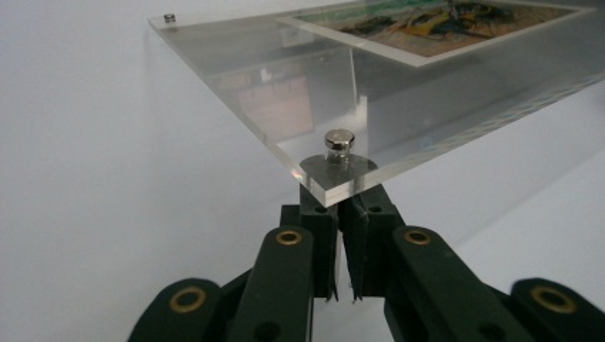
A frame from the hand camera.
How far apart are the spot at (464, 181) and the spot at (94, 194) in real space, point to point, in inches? 7.5 inches
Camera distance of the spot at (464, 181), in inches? 6.7 inches
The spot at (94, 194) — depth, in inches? 5.7 inches
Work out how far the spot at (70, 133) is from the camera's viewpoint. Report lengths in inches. 6.5 inches
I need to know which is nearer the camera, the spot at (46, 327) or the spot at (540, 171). The spot at (46, 327)
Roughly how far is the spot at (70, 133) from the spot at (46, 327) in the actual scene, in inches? 4.0 inches
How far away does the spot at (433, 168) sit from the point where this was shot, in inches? 6.9 inches
